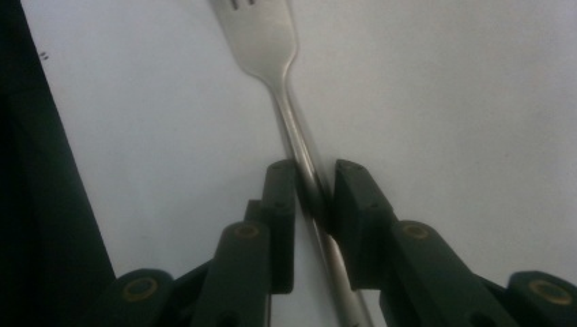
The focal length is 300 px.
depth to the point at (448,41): 11 cm.
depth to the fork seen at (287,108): 11 cm.
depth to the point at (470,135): 11 cm.
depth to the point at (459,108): 11 cm.
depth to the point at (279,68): 10 cm.
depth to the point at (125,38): 11 cm.
